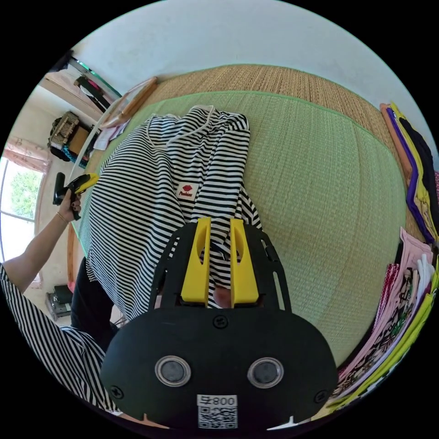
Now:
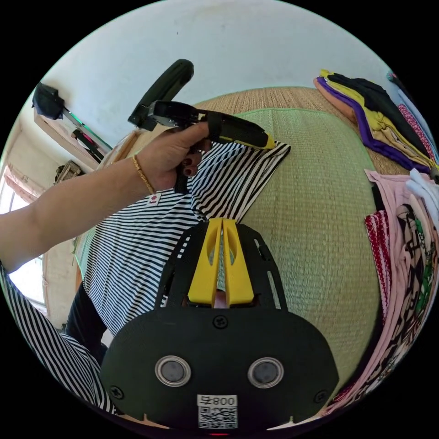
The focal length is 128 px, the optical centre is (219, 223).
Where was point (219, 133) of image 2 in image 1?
moved
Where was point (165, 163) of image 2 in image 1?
moved
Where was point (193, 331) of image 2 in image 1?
on the gripper
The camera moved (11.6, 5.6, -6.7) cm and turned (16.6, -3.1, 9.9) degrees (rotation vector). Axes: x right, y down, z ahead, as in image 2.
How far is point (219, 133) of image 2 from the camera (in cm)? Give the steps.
Same point in image 1: it moved, so can't triangulate
Depth ≈ 14.1 cm
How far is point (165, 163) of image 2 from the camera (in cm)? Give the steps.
Same point in image 1: it moved, so can't triangulate
Depth ≈ 14.1 cm
